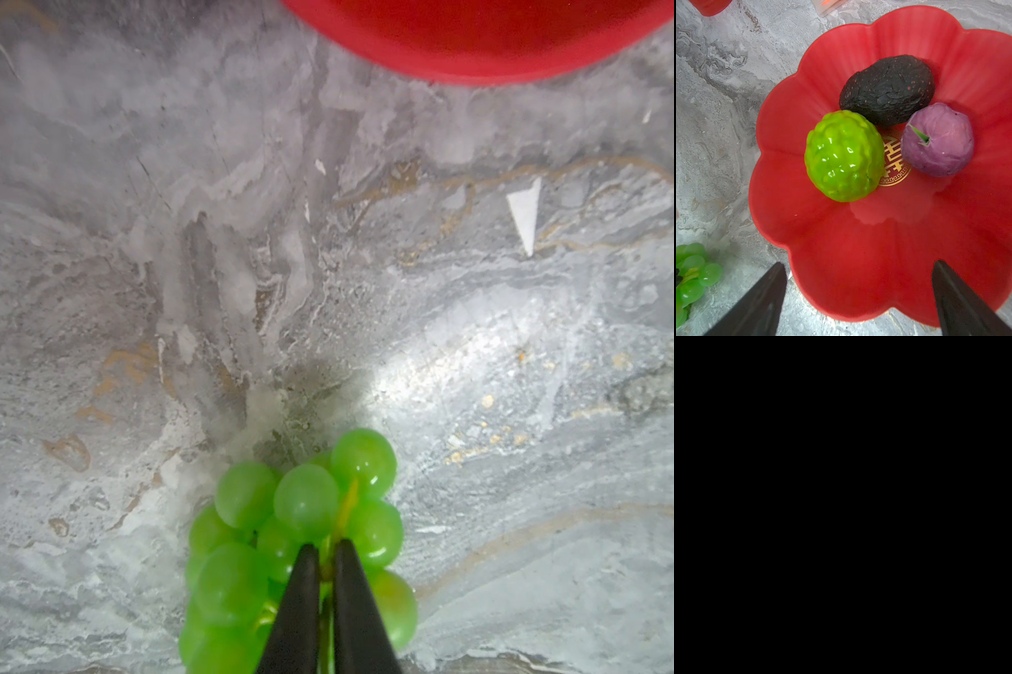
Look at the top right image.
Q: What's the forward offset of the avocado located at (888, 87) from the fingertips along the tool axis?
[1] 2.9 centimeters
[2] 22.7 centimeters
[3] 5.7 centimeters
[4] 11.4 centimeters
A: 4
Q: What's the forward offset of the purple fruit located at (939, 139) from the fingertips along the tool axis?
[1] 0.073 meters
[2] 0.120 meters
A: 1
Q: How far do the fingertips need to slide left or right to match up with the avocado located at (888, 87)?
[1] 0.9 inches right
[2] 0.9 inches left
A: 1
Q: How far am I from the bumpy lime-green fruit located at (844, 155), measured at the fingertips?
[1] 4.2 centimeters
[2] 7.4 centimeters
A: 2
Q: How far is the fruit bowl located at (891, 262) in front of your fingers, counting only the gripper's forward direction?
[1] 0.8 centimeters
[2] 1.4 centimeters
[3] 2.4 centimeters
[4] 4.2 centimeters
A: 4
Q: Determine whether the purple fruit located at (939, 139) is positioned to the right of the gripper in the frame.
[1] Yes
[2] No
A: 1
